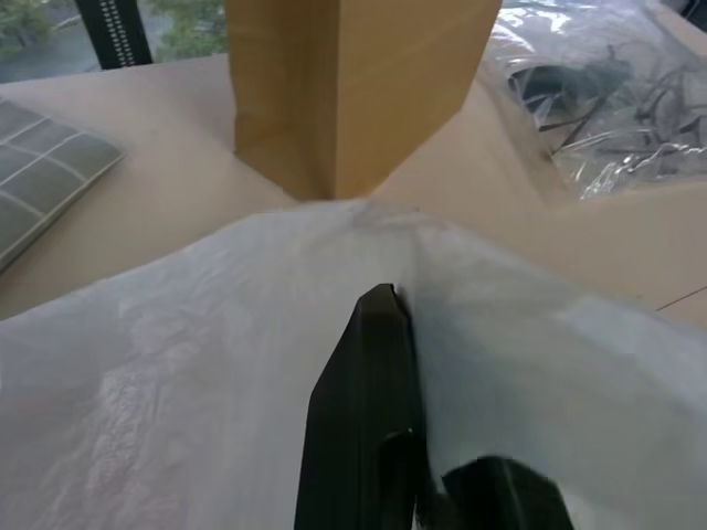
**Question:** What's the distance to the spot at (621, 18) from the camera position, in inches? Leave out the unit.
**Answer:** 18.5

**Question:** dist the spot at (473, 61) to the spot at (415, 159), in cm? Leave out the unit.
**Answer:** 9.4

